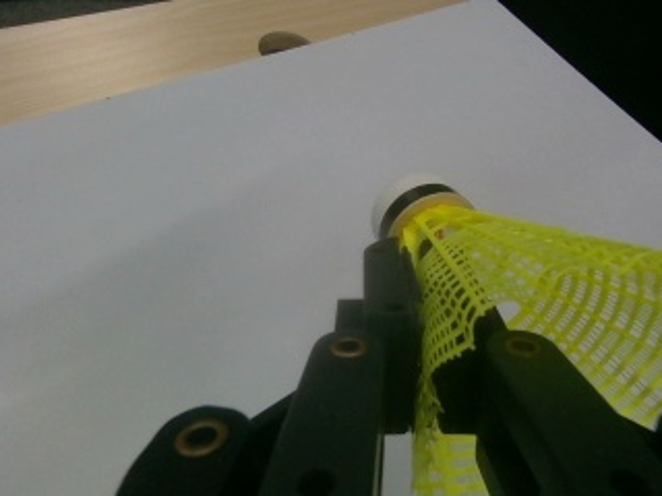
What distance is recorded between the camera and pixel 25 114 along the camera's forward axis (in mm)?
289

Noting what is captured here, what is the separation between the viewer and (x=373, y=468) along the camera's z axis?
0.161 feet

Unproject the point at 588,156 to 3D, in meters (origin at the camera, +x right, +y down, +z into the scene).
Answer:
(0.221, -0.079, 0.367)

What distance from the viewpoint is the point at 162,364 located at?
8.36 inches

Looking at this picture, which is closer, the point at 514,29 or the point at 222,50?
the point at 222,50

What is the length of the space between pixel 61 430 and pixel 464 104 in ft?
1.11

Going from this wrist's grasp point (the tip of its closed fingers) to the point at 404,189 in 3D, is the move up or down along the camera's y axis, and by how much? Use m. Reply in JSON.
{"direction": "up", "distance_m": 0.023}

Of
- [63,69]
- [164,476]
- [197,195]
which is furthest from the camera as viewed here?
[63,69]

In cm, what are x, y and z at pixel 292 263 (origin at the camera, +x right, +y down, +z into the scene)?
(-2.1, 0.9, 25.4)

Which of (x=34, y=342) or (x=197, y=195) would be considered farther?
(x=197, y=195)

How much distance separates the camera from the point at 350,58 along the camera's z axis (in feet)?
1.17

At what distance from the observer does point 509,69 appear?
0.41 meters

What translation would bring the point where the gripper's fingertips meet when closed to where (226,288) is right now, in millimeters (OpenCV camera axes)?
(-72, 13, 125)

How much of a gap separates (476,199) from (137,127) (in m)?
0.22

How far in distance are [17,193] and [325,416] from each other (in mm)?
244

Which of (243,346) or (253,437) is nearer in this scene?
(253,437)

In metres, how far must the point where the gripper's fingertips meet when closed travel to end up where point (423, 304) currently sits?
0.02

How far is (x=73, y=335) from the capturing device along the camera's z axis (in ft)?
0.69

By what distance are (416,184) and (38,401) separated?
18.2 cm

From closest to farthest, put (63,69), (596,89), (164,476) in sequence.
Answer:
(164,476) → (63,69) → (596,89)

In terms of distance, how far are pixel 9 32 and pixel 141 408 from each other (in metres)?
0.28

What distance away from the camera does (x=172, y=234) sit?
246 mm

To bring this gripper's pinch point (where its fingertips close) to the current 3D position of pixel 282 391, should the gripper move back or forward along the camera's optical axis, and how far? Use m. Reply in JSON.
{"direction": "forward", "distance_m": 0.105}

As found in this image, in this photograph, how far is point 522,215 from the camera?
0.31 m

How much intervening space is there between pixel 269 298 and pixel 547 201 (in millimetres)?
223

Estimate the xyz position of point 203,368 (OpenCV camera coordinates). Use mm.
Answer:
(-59, 57, 215)

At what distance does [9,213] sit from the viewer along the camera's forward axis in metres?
0.23
